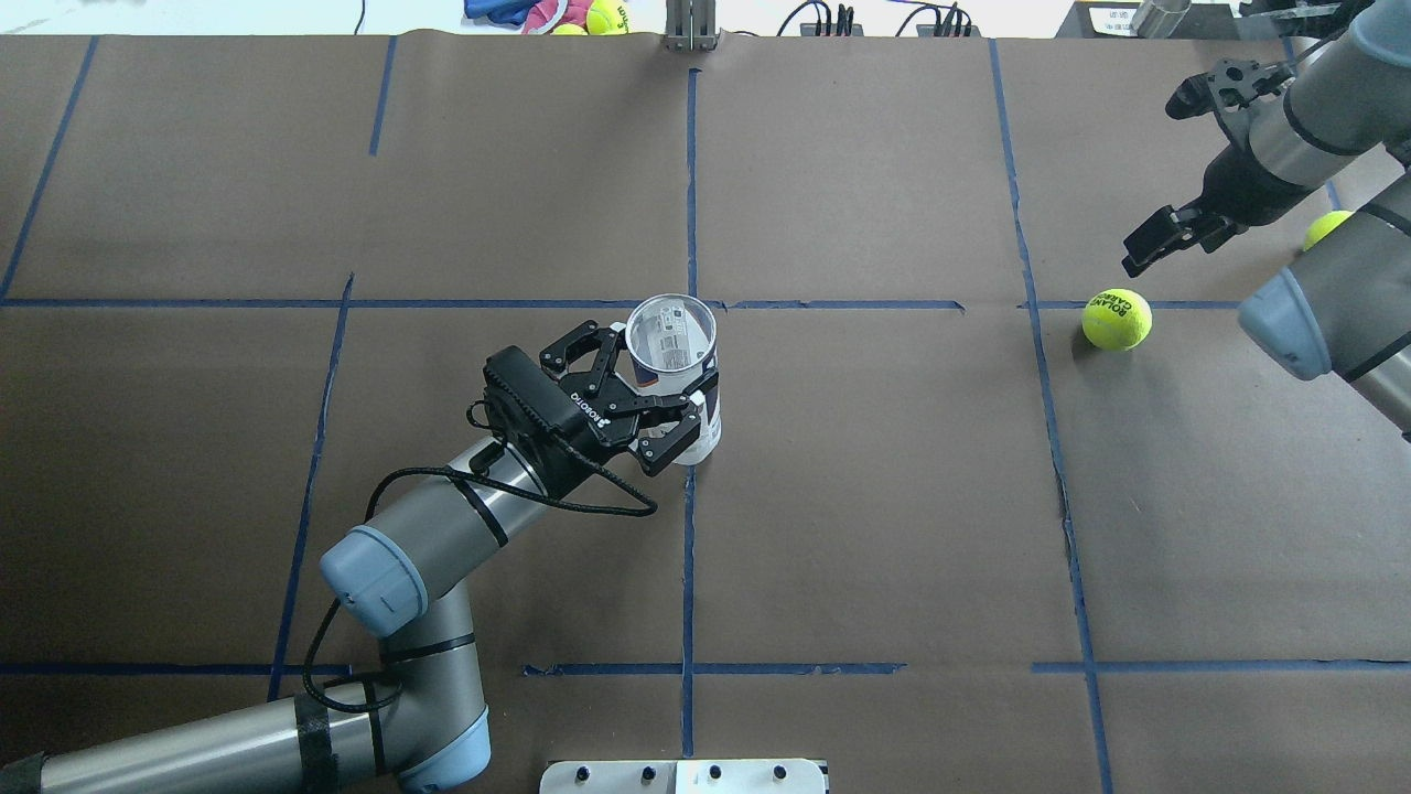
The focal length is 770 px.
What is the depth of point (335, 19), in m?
1.184
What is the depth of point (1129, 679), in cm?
75.8
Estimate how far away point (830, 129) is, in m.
0.988
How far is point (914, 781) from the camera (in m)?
0.720
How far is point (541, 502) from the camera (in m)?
0.581
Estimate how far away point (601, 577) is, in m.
0.788
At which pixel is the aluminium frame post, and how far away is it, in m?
(689, 23), 0.991 m
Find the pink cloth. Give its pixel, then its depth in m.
(577, 11), 1.154 m
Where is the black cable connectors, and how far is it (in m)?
(952, 22), 1.122 m
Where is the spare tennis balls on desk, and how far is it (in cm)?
(604, 17), 111.3 cm
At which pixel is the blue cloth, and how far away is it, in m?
(503, 13), 1.177 m
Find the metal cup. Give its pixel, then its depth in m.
(1154, 19), 1.081 m
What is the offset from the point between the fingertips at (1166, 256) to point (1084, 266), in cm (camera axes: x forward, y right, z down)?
13.7, -1.8, -1.3
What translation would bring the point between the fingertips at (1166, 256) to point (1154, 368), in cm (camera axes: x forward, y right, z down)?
8.3, 3.5, 11.2
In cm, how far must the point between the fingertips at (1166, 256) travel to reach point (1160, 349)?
14.4
